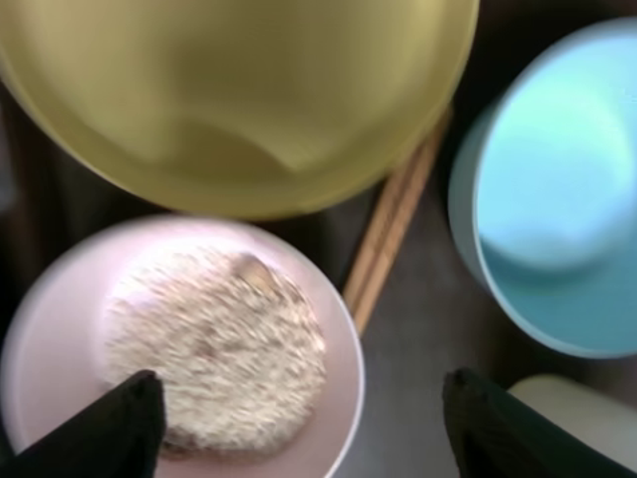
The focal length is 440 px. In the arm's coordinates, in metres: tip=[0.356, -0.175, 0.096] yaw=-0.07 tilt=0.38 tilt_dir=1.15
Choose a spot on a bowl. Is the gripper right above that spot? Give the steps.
Bowl: pixel (586, 185)
Spot straight below the gripper: (268, 293)
Error right in the picture ≈ 0.151 m
Error up in the picture ≈ 0.049 m
Picture right, in the arm's axes = (cos(yaw), sin(yaw)) = (cos(-0.07), sin(-0.07)) = (0.998, -0.070)
Picture up, in the arm's axes = (-sin(yaw), cos(yaw)) = (0.070, 0.998)
Move = error right * picture right + error up * picture up = 0.151 * (0.998, -0.070) + 0.049 * (0.070, 0.998) = (0.154, 0.038) m
New position = tip + move = (0.356, -0.175) + (0.154, 0.038) = (0.510, -0.137) m
Length of the move = sqrt(0.154^2 + 0.038^2) = 0.159 m
Lined up (within 0.02 m)? 0.159 >= 0.02, so no
